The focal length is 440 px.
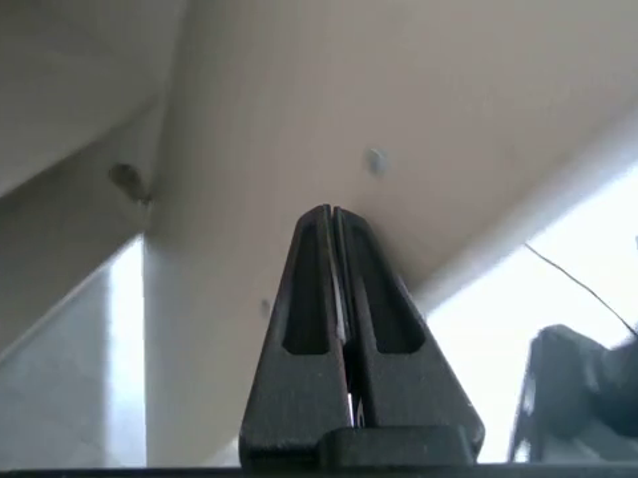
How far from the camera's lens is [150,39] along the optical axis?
450 millimetres

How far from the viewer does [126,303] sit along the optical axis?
71.7 centimetres

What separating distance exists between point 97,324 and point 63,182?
0.231 metres

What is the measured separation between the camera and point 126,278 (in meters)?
0.734

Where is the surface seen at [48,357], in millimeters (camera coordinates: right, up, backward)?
(-406, -179, -623)

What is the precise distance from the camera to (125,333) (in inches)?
27.38

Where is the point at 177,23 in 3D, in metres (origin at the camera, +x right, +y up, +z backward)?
(-0.142, 0.215, -0.425)

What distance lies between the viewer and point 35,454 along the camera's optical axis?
559 millimetres

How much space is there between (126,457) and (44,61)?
1.764 ft

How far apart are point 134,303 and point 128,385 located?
0.137m

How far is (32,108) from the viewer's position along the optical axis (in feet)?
1.316

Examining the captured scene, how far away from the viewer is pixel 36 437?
0.568m

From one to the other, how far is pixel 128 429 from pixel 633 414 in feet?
2.064

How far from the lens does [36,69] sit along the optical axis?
0.421m

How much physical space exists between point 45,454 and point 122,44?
0.543 meters

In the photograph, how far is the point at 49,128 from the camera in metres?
0.402

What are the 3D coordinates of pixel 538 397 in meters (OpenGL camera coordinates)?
(0.194, -0.140, -0.386)

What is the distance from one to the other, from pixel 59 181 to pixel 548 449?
2.317ft
